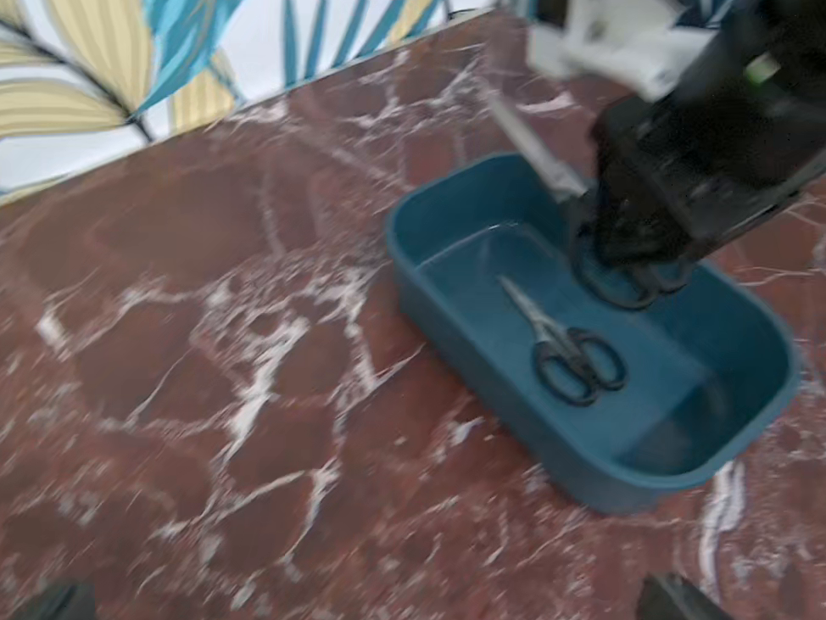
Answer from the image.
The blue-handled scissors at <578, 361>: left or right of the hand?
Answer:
right
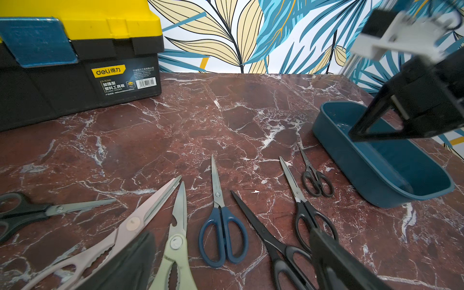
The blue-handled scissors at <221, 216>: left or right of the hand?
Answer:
left
